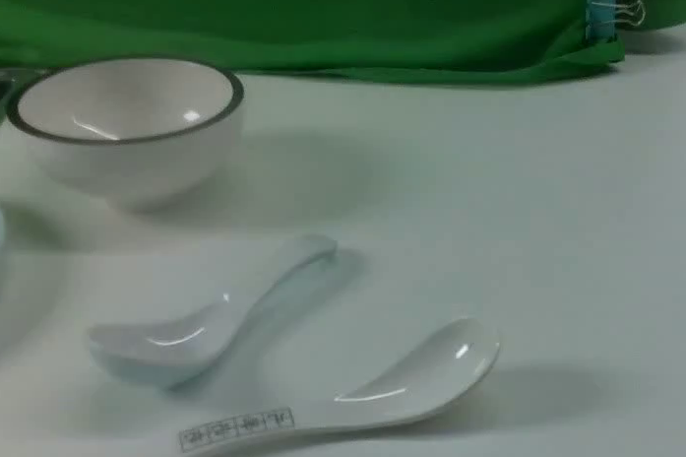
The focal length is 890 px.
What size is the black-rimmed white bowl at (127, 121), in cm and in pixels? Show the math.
Actual size: about 9.9 cm
Edge pixels: (23, 133), (239, 133)
Apparent size = 239 - 23 = 216 px
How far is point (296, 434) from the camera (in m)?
0.32
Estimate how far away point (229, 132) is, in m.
0.45
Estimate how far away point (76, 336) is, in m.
0.37
